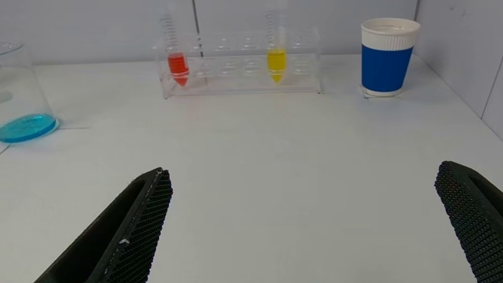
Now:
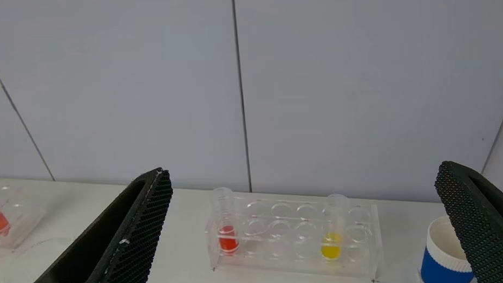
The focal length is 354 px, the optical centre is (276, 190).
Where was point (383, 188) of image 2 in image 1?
[328, 44]
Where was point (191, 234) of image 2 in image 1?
[144, 83]
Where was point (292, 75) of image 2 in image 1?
out of view
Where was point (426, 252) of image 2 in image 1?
[363, 47]
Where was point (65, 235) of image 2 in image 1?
[15, 93]
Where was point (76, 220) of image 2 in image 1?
[26, 84]
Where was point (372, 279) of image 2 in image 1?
[318, 92]
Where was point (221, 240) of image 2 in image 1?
[170, 61]
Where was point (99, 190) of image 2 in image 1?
[50, 67]
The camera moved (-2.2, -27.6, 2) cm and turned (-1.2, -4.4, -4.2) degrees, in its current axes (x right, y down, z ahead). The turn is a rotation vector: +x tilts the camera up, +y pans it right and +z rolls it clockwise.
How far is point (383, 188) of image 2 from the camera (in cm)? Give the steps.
In image 1: (328, 44)
Lens distortion: small
With the camera's turn undone = (328, 44) rotated by (1.2, 4.4, 4.2) degrees = (368, 38)
Parallax in y = 38 - 188 = -150 px
Pixels from centre = 38 - 190 = -152 px
Depth = (focal length · move down - pixels from centre · move ahead) / parallax = (354 · (-27.6) - (-152) · 2) / (-150) = (-9770.4 - (-304)) / (-150) = -9466.4 / (-150) = 63.1 cm
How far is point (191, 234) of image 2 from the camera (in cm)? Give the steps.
In image 1: (144, 83)
Lens distortion: small
With the camera's turn undone = (144, 83) rotated by (1.2, 4.4, 4.2) degrees = (182, 69)
Parallax in y = 69 - 234 = -165 px
Pixels from centre = 69 - 190 = -121 px
Depth = (focal length · move down - pixels from centre · move ahead) / parallax = (354 · (-27.6) - (-121) · 2) / (-165) = (-9770.4 - (-242)) / (-165) = -9528.4 / (-165) = 57.7 cm
